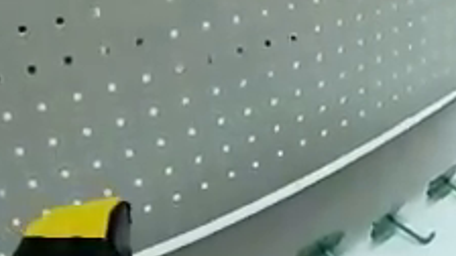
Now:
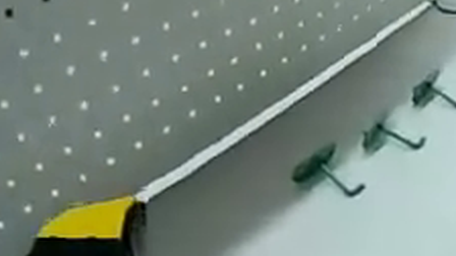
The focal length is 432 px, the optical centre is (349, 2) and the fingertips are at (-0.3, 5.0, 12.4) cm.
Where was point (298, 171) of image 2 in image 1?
[302, 254]
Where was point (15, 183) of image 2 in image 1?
[20, 223]
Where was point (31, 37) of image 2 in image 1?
[51, 94]
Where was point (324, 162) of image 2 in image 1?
[329, 248]
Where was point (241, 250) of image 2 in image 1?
out of view
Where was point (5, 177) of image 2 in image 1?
[11, 215]
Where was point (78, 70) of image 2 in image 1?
[94, 131]
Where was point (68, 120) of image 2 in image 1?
[79, 176]
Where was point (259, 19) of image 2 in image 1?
[280, 100]
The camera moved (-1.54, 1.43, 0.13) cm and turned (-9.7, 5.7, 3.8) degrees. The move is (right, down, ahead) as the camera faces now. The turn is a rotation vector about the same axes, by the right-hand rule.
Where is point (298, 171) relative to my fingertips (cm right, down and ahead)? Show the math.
In image 1: (302, 254)
Lens distortion: noticeable, but triangulation still works here
With the camera's turn undone = (302, 254) rotated by (9.7, -5.7, -3.8) degrees = (277, 170)
Disparity in x = 277 - 298 = -21 px
Pixels from centre = 277 - 349 = -72 px
Depth = (focal length * move right - pixels from centre * move ahead) / disparity = (432 * (-1.54) - (-72) * 0.13) / (-21) = (-665.28 - (-9.36)) / (-21) = -655.92 / (-21) = 31.2 cm
Right of the camera ≈ -4.0 cm
Down from the camera ≈ 13.0 cm
Offset = (right, down, depth) - fingertips = (-4.0, 13.0, 31.2) - (-0.3, 5.0, 12.4) = (-3.7, 8.0, 18.8) cm
Is that point where the fingertips would close? no
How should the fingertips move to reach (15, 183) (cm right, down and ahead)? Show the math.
In image 1: (20, 223)
Lens distortion: too large to triangulate
Depth by eye ≈ 20.3 cm
Right of the camera ≈ -22.3 cm
Down from the camera ≈ 12.1 cm
Offset = (right, down, depth) - fingertips = (-22.3, 12.1, 20.3) - (-0.3, 5.0, 12.4) = (-22.0, 7.1, 7.9) cm
Is that point where the fingertips would close? no
